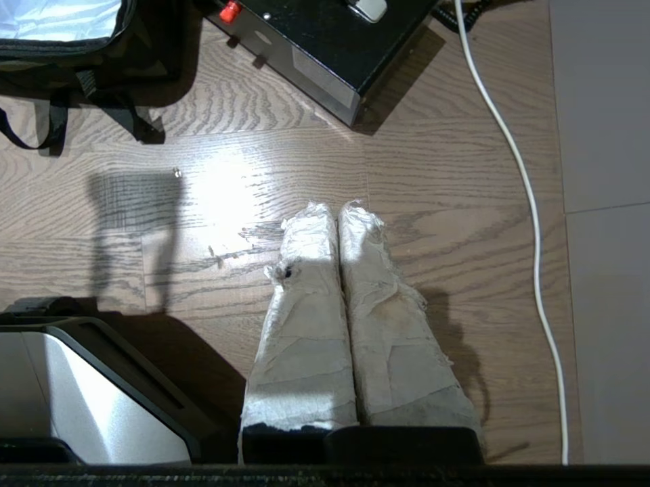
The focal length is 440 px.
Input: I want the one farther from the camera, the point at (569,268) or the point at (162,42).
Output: The point at (569,268).
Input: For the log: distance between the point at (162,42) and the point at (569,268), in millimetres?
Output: 634 mm.
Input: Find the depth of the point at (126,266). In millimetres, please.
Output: 616 mm.
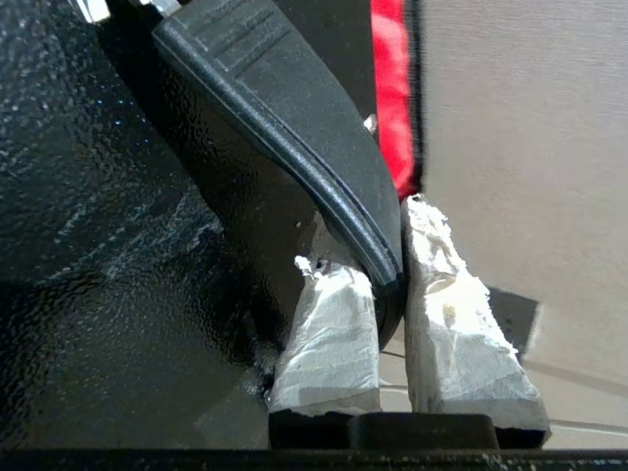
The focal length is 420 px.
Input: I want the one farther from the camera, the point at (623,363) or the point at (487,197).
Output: The point at (623,363).
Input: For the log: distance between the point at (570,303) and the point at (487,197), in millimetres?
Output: 124 mm.
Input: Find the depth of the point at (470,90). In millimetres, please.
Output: 237 mm.
